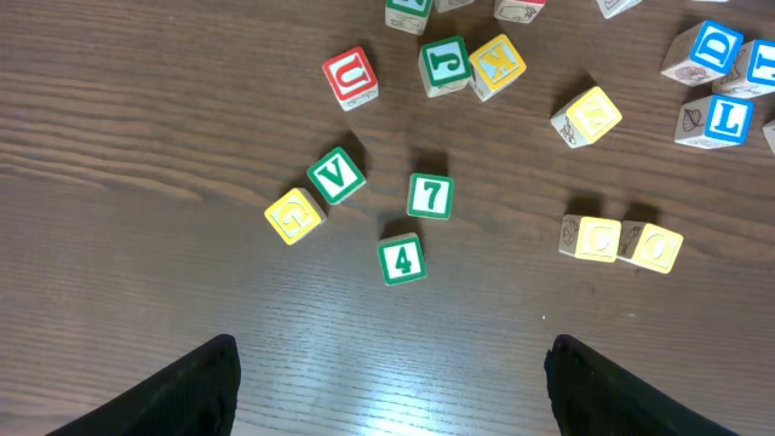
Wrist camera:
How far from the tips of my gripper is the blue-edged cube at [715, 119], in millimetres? ~309 mm.
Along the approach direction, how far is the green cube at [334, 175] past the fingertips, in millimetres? ~190 mm.
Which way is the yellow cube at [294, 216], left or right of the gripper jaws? Left.
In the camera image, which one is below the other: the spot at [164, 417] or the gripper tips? The spot at [164, 417].
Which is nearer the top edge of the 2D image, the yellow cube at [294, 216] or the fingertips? The yellow cube at [294, 216].
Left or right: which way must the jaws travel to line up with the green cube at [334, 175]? Left.
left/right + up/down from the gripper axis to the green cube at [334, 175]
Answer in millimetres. 38 mm to the left / 22 mm down.
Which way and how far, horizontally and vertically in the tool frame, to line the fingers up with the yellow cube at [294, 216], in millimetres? 67 mm to the left / 48 mm down.
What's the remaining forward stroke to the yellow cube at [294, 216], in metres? ~0.178 m.
